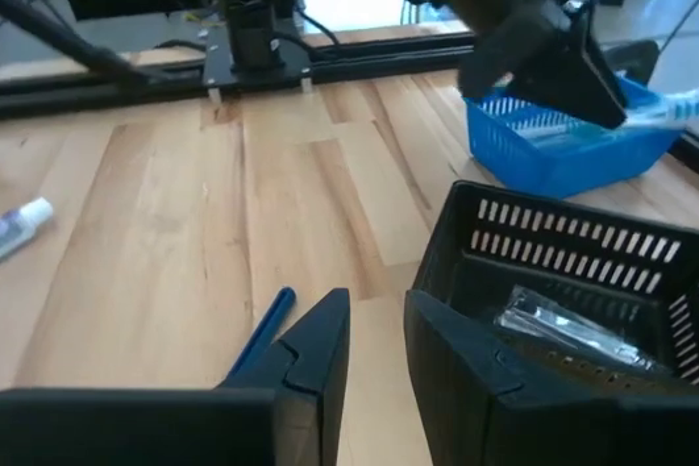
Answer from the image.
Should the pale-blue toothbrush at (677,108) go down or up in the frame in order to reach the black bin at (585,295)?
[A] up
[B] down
B
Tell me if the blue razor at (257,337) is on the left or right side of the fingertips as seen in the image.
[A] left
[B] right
A
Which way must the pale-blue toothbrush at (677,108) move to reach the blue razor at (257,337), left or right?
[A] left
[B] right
A
